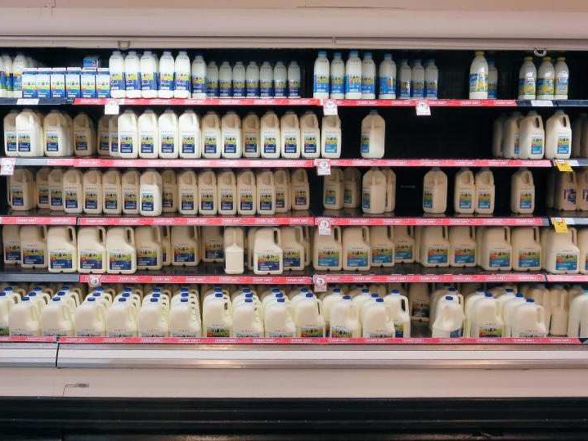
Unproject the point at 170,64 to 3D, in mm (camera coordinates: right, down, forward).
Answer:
(-670, -847, 3223)

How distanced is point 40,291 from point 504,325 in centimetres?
265

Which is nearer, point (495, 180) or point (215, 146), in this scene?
point (215, 146)

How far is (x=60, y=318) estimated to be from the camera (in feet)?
10.6

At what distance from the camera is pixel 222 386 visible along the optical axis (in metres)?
3.14

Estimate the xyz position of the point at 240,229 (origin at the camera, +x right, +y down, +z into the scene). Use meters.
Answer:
(-0.31, 0.05, 3.47)

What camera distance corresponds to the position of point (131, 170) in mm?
3447

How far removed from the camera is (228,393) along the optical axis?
3.14 meters

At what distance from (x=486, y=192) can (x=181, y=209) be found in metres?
1.79

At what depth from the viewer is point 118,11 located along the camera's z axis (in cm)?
304

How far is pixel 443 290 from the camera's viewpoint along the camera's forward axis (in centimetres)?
357

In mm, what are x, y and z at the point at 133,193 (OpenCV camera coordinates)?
(-927, -156, 3428)

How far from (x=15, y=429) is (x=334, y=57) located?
8.54 feet

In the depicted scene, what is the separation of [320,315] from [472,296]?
0.90 m

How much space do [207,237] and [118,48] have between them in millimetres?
1207

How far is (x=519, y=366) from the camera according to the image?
3.21m

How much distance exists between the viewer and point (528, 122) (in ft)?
11.4

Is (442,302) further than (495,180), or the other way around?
(495,180)

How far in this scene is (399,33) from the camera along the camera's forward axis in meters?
3.12

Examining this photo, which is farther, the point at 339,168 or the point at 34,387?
the point at 339,168

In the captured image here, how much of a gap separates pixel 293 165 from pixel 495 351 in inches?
57.9
